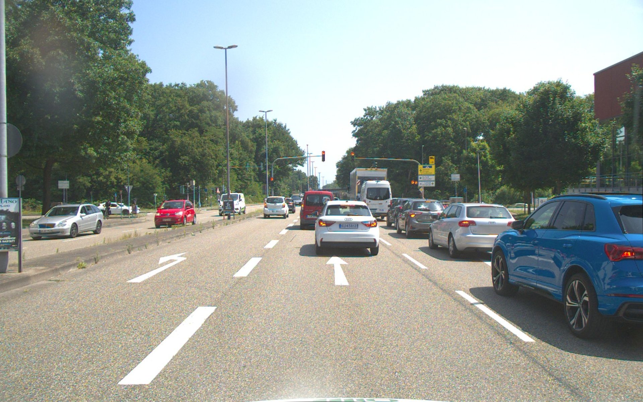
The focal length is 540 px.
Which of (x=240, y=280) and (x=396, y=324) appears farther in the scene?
(x=240, y=280)

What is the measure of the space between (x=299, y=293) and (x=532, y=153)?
2889 cm

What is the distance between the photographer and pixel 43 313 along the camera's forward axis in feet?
22.7

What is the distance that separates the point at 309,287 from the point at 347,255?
17.4 feet

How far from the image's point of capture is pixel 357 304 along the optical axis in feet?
25.4

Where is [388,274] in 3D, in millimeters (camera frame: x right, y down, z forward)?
(1243, 1467, 10902)

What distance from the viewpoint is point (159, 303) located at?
7692 mm

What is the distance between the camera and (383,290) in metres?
8.81

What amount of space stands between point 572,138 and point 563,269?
92.9ft

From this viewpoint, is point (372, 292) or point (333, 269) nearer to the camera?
point (372, 292)

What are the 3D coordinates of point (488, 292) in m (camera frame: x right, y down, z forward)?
(2.61, 1.47, 8.73)

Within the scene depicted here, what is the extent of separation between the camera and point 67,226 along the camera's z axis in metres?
23.4

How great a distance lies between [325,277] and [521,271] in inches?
146

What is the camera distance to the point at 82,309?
289 inches

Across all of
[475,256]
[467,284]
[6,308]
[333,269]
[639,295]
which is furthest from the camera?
[475,256]

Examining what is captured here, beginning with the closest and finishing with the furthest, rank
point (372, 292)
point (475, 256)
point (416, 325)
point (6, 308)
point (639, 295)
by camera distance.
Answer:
point (639, 295)
point (416, 325)
point (6, 308)
point (372, 292)
point (475, 256)

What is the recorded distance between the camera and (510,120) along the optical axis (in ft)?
131

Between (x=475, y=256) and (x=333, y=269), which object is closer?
(x=333, y=269)

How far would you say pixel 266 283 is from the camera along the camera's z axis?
949 centimetres

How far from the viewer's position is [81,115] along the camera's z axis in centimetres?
3422

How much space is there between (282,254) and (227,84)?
2141 centimetres

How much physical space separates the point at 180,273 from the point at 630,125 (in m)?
18.4

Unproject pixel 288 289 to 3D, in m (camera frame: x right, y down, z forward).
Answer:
(-0.62, 1.44, 8.89)
